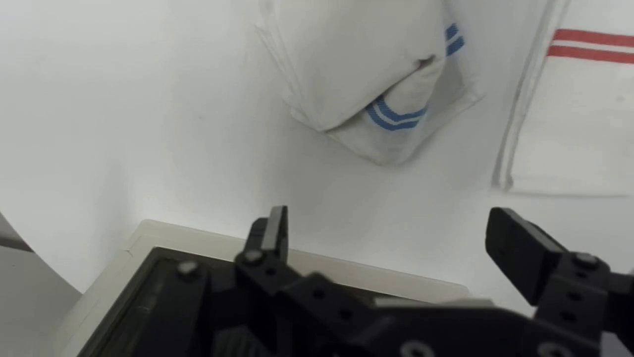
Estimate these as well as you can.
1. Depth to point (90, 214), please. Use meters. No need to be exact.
0.52
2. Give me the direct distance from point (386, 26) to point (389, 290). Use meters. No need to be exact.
0.32
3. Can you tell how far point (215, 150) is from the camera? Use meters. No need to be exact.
0.45
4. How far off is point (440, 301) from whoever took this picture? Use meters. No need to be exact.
0.48
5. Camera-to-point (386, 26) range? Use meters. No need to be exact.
0.33
